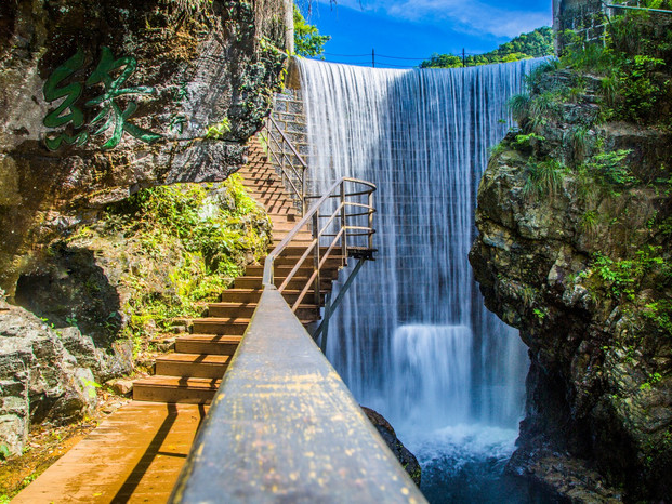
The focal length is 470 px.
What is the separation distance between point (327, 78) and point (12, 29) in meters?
9.50

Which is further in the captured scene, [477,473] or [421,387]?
[421,387]

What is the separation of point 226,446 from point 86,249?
475 centimetres

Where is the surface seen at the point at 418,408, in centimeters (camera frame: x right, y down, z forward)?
(200, 380, 1131)

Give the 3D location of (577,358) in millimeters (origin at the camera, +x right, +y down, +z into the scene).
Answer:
(3567, 1575, 6801)

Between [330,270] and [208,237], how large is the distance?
1656 millimetres

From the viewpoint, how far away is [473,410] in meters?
11.1

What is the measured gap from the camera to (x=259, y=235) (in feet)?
22.4

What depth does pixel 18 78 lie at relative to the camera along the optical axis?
145 inches

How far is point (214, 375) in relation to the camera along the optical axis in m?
4.16

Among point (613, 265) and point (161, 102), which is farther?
point (613, 265)

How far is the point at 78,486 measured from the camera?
251 centimetres

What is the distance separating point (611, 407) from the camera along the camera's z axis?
6041 mm

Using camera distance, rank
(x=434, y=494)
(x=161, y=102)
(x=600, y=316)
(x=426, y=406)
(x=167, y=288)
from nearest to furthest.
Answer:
(x=161, y=102) < (x=167, y=288) < (x=600, y=316) < (x=434, y=494) < (x=426, y=406)

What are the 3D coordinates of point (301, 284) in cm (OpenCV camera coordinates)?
(-42, 40, 569)

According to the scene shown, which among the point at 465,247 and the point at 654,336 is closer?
the point at 654,336

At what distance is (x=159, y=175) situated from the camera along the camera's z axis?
4.69 meters

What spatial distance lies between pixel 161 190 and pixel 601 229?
20.5 feet

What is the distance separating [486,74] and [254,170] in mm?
6973

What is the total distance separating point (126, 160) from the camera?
14.5 ft

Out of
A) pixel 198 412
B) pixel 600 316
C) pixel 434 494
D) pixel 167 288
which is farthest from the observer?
pixel 434 494

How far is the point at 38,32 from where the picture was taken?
146 inches

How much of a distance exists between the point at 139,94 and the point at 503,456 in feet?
28.9
